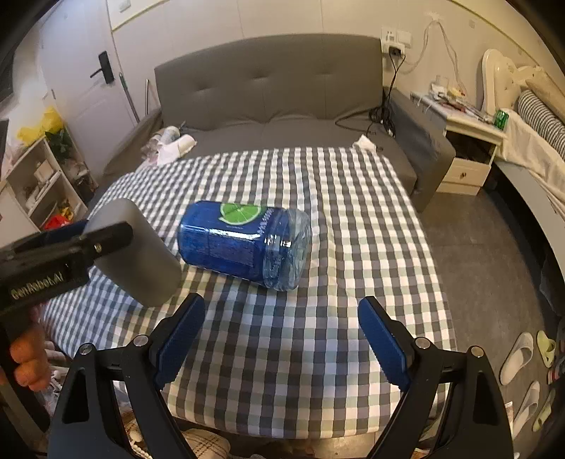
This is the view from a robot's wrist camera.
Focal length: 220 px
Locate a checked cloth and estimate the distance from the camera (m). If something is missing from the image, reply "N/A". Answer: [353, 247], 0.22 m
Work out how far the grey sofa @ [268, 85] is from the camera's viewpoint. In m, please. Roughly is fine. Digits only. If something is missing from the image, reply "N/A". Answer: 0.84
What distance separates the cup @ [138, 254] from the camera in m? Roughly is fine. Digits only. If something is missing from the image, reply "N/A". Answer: 0.15
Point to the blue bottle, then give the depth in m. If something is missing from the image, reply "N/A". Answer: [244, 244], 0.16 m
